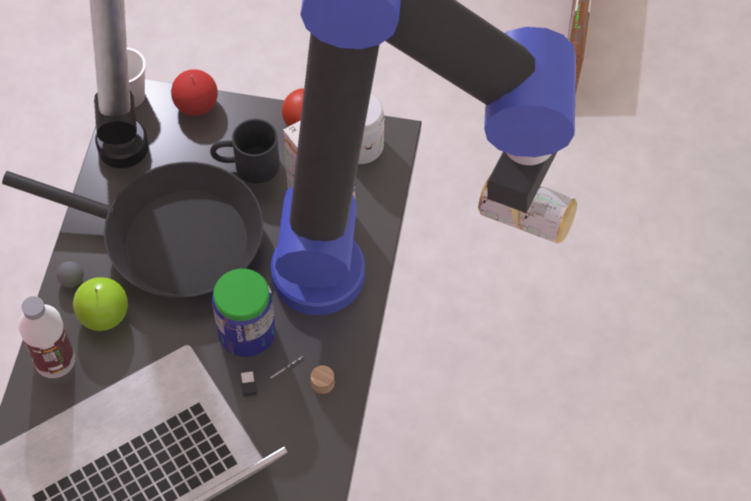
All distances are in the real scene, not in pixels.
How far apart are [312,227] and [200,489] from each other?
395 mm

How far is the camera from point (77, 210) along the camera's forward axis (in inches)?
87.38

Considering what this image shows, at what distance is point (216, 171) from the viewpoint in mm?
2212

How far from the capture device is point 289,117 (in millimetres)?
2254

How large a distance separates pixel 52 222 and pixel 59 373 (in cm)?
125.0

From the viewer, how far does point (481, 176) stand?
131.42 inches

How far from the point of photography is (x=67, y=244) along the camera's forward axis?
2.189m

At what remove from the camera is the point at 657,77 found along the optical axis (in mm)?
3490

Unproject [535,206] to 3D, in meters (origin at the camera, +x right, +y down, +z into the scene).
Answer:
(0.215, -0.059, 1.915)

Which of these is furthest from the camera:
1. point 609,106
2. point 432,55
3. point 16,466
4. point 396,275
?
point 609,106

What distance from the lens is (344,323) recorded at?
2.125 meters

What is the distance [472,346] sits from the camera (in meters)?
3.113

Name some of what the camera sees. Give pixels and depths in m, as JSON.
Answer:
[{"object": "jar", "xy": [243, 312], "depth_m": 1.991}, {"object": "bottle", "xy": [45, 338], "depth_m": 1.974}]

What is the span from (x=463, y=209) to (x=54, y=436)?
1.479 m

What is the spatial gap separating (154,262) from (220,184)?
6.39 inches

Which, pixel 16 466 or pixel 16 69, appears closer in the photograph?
pixel 16 466

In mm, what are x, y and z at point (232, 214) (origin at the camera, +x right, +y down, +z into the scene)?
(-222, -55, 2214)

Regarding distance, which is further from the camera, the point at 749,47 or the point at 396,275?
the point at 749,47
